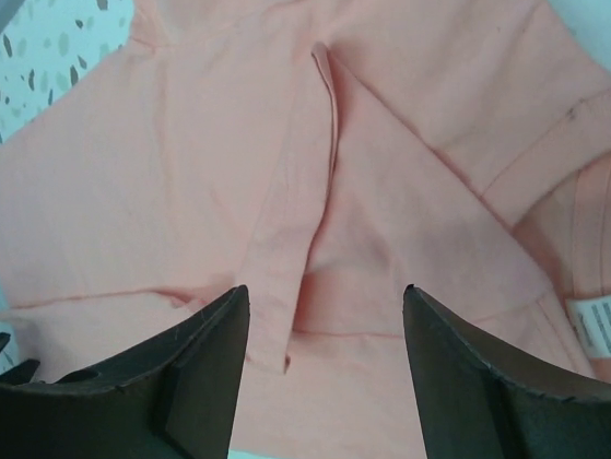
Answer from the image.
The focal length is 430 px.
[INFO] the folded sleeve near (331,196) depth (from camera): 0.24 metres
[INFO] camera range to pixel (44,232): 0.46 metres
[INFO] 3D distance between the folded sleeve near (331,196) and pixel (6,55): 0.38 metres
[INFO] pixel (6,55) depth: 0.43 metres
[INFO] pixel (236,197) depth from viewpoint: 0.28 metres
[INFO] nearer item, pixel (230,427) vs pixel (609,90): pixel (230,427)
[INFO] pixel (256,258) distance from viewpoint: 0.28 metres
